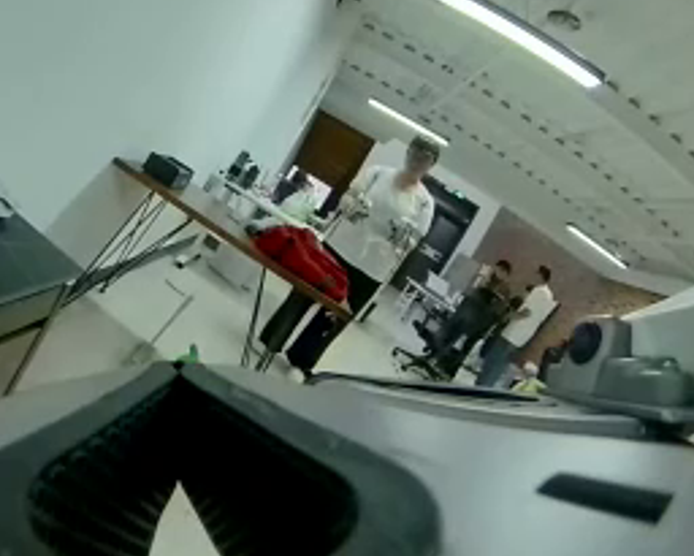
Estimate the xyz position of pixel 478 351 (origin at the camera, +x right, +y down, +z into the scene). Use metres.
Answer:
(1.372, 0.769, 4.658)

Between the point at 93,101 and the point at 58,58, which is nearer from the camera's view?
the point at 58,58

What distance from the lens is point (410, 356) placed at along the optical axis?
4436 millimetres

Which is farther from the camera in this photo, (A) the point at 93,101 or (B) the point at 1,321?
(A) the point at 93,101

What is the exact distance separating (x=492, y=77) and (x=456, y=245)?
76.20 inches

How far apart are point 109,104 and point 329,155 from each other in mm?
3912

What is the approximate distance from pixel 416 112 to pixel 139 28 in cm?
435.2

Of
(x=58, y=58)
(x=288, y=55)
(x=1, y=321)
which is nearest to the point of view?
(x=1, y=321)

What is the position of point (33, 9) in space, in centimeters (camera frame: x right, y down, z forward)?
(-59.1, -53.1, 52.8)

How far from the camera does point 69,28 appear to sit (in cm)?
66.1

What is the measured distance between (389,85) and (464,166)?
52.38 inches

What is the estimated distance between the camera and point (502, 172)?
5.142 metres

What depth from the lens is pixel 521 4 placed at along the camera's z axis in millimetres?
2802

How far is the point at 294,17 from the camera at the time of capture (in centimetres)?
244.8

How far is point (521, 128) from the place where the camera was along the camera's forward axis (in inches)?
186.25

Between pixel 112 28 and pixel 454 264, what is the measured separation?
15.795 ft

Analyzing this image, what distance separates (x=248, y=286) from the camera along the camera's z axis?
352.8 cm

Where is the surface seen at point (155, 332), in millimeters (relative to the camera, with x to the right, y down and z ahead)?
(-946, 318, 1993)

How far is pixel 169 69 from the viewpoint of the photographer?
125.7cm

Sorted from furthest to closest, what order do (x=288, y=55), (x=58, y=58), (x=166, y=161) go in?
(x=288, y=55) > (x=166, y=161) > (x=58, y=58)

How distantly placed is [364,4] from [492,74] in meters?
1.495

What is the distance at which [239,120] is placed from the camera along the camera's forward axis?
2623mm

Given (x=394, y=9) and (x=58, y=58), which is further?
(x=394, y=9)
